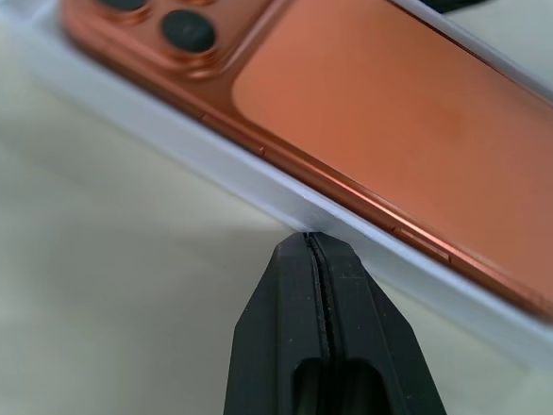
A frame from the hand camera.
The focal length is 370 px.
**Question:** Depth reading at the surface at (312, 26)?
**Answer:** around 98 mm

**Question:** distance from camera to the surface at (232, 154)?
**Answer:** around 84 mm

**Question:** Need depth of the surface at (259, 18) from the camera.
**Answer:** around 93 mm

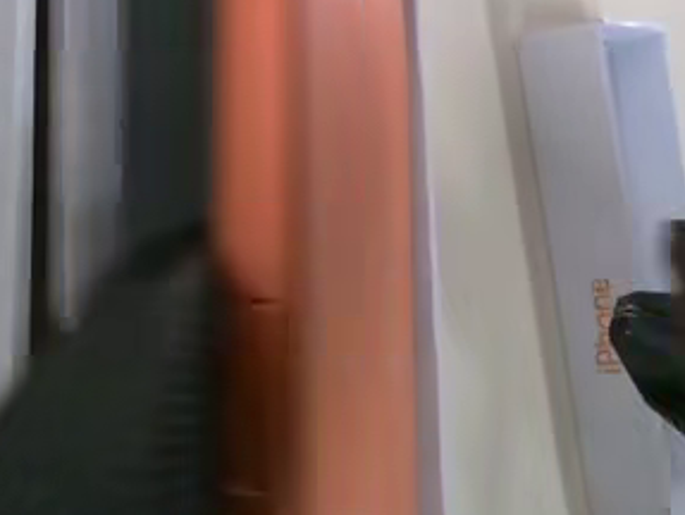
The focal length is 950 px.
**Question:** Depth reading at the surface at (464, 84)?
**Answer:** around 295 mm

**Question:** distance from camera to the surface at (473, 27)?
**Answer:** around 305 mm

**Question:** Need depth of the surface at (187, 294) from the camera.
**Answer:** around 79 mm

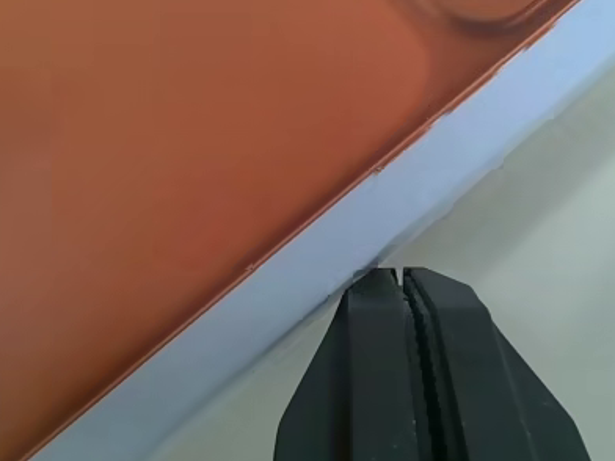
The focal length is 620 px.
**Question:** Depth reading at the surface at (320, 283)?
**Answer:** around 87 mm

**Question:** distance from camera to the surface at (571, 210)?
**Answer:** around 118 mm

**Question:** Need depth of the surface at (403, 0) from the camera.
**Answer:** around 104 mm

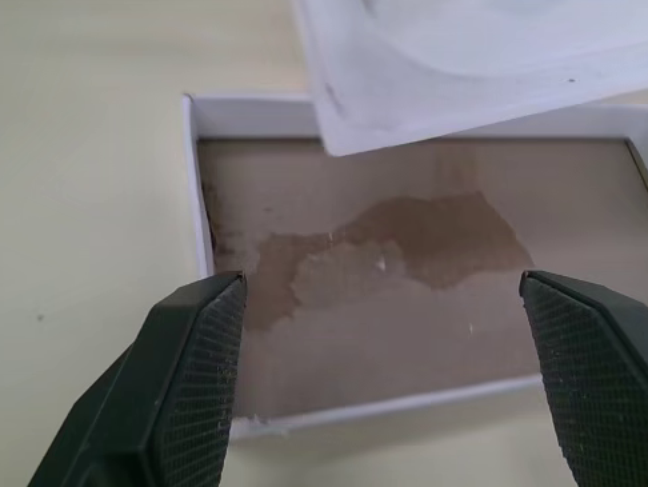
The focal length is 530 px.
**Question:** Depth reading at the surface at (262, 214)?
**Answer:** around 174 mm

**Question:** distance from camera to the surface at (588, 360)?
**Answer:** around 75 mm

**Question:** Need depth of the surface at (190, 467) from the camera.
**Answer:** around 67 mm

